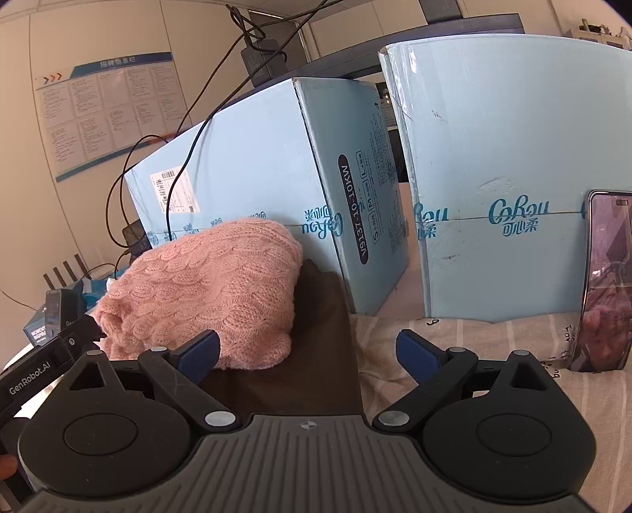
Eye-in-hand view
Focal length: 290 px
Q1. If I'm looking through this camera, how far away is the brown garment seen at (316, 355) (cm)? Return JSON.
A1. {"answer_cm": 21.8}

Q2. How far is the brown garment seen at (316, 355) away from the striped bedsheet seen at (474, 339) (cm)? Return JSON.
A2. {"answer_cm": 13.9}

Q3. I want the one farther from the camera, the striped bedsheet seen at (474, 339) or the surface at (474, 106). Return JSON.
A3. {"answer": "striped bedsheet seen at (474, 339)"}

